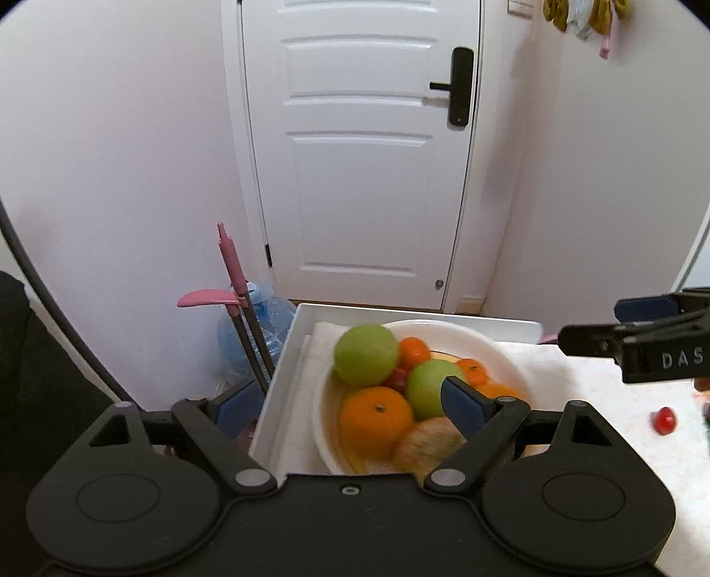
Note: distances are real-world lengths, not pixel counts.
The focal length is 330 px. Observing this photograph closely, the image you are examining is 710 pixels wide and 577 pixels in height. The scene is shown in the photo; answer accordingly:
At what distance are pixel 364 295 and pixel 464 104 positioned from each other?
89.6cm

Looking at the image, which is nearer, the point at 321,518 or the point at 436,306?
the point at 321,518

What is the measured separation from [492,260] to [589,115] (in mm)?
784

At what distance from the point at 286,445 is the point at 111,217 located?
593mm

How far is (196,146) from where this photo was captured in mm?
796

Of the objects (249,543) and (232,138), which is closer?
(249,543)

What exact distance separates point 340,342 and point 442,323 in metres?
0.117

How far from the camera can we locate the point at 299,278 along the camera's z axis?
1.431 metres

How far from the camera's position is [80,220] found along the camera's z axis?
0.442 m

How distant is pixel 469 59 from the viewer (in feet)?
2.458

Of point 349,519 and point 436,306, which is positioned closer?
point 349,519

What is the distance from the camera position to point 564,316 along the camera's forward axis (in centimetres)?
70.5

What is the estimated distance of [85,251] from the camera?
46.7 centimetres

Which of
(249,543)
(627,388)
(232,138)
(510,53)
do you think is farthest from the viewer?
(232,138)

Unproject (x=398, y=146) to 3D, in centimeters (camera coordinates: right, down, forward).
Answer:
(15.7, -53.3, 100.1)

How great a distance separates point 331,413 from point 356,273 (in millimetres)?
1141

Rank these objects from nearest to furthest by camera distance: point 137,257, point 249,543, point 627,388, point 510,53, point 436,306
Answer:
point 249,543 < point 627,388 < point 137,257 < point 510,53 < point 436,306

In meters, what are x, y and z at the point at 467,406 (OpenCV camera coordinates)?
(0.043, 0.037, 0.112)

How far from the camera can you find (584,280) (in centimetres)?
61.5

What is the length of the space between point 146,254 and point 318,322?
56.3 centimetres

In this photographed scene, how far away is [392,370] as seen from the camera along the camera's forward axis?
10.10 inches

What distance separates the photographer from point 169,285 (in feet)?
2.537

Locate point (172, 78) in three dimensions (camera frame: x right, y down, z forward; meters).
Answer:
(-0.453, -0.582, 0.598)
